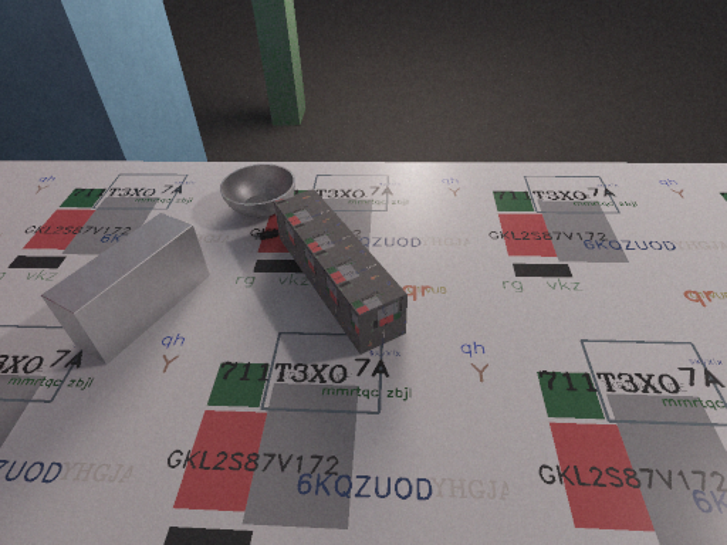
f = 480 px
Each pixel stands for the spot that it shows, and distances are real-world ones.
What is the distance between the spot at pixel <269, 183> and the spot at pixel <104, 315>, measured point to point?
345 mm
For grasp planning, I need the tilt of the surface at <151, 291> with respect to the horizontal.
90°
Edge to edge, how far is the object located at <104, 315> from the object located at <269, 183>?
101 mm
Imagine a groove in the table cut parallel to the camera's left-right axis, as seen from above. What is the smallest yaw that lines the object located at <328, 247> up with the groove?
61°
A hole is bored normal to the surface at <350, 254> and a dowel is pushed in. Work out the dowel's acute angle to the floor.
90°
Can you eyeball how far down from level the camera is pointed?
43°
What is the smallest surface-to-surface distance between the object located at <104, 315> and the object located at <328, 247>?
109 mm
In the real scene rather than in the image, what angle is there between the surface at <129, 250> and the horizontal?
0°
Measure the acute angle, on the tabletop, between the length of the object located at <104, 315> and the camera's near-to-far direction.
32°
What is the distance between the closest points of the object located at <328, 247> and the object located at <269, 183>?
34 mm
